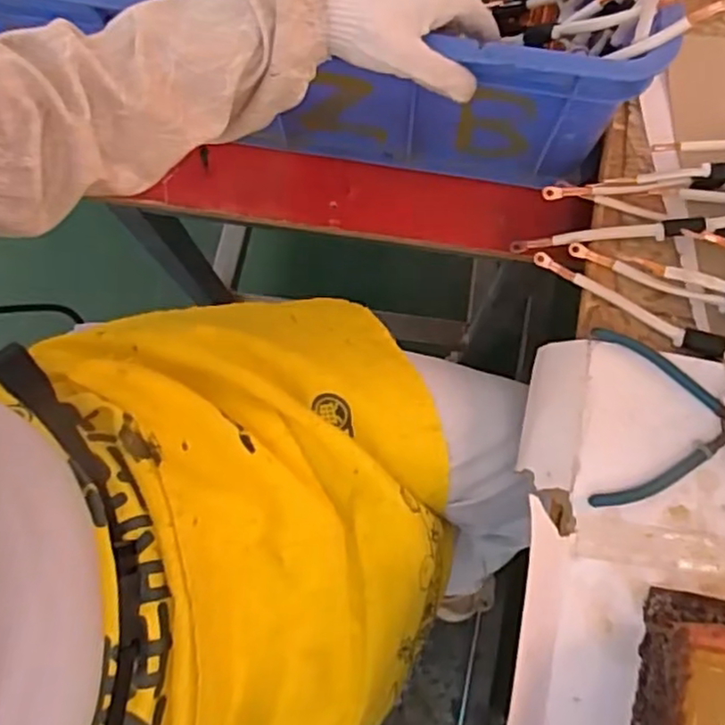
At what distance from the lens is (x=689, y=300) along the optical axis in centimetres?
53.0

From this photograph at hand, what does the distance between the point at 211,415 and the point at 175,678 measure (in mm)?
144

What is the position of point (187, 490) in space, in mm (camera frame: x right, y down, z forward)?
(-100, 69, 423)

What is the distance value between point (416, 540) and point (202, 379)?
190mm

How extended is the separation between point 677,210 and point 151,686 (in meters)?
0.505

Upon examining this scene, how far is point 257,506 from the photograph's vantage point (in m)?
0.464

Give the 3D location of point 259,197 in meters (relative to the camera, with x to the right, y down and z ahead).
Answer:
(-0.095, -0.160, 0.621)

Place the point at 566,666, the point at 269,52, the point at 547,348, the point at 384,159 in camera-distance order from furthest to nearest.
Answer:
the point at 384,159, the point at 547,348, the point at 566,666, the point at 269,52

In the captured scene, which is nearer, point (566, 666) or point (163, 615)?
point (163, 615)

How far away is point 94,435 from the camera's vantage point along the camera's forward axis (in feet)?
1.430

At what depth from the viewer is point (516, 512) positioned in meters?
0.611

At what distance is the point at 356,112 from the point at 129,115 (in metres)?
0.252

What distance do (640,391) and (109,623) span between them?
37.2 cm

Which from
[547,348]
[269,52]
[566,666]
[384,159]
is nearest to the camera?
[269,52]

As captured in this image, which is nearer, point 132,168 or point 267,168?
point 132,168

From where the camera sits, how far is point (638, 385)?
1.637 feet

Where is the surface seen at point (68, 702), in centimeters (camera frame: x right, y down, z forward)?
(-13.5, 15.2, 35.9)

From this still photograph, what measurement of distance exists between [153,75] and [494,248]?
33.7cm

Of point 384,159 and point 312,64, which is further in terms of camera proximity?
point 384,159

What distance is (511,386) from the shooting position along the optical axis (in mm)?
601

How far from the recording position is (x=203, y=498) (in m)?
0.433

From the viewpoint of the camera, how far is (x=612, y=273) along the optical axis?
0.542 metres

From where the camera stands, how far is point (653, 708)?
439 mm
